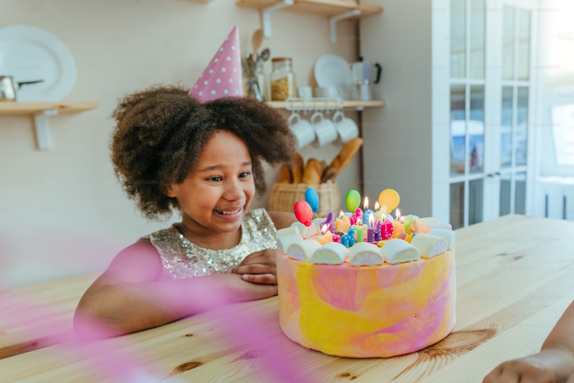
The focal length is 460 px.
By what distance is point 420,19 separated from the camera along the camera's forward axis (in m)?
1.95

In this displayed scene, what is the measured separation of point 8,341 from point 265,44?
142cm

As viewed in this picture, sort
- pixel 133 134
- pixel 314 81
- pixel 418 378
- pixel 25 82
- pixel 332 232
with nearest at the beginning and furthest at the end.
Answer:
pixel 418 378, pixel 332 232, pixel 133 134, pixel 25 82, pixel 314 81

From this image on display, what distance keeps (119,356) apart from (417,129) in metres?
1.71

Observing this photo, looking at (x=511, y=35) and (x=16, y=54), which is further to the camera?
(x=511, y=35)

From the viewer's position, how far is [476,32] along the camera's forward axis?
2.12m

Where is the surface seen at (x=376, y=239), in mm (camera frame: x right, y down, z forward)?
(123, 66, 625)

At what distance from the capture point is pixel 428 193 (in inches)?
79.9

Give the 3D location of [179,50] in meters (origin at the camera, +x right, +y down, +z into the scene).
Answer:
(-0.39, -0.52, 1.68)

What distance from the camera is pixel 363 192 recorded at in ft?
7.64

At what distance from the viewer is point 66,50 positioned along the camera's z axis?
141 cm

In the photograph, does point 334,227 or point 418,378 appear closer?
point 418,378

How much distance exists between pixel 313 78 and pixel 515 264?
138 centimetres

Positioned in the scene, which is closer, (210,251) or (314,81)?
(210,251)

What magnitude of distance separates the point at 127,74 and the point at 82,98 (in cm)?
18

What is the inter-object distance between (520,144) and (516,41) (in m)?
0.54

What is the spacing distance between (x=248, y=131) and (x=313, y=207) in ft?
0.93

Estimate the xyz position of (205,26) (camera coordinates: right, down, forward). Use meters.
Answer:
(-0.31, -0.63, 1.74)

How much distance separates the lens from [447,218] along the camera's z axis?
2.11 metres

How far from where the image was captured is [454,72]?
2.04 meters

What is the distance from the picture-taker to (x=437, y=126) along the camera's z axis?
6.52 feet

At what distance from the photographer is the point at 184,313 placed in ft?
2.45

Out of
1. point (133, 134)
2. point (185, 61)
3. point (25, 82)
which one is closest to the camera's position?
point (133, 134)
